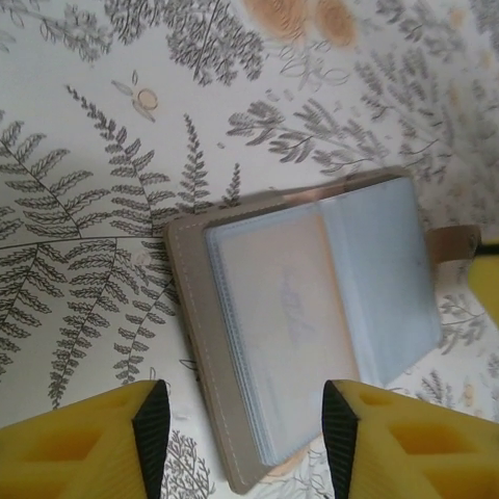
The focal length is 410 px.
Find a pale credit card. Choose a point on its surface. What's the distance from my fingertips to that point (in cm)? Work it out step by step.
Where the fingertips would meet: at (246, 398), depth ≈ 9.4 cm
Pale credit card: at (282, 313), depth ≈ 16.1 cm
Forward = object depth - fingertip depth = 16.1 - 9.4 = 6.7 cm
Right of the fingertips ≈ 1.6 cm
Down from the fingertips ≈ -0.9 cm
Straight-line distance = sqrt(forward^2 + right^2 + down^2) = sqrt(6.7^2 + 1.6^2 + (-0.9)^2) = 6.9 cm
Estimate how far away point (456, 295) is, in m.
0.26
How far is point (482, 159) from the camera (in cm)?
29.8
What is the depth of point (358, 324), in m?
0.19
